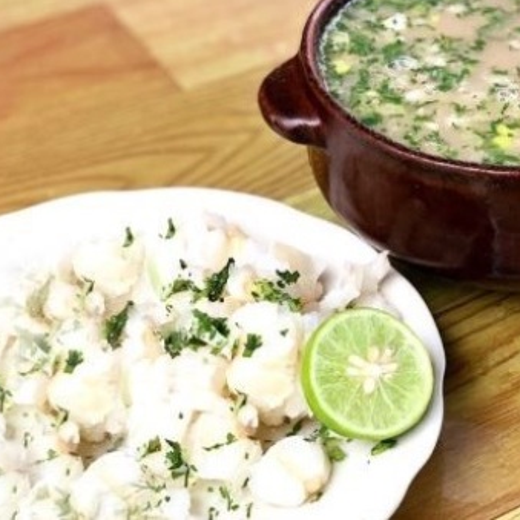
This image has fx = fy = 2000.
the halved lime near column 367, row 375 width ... 4.5 cm
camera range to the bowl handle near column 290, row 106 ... 70.6 cm
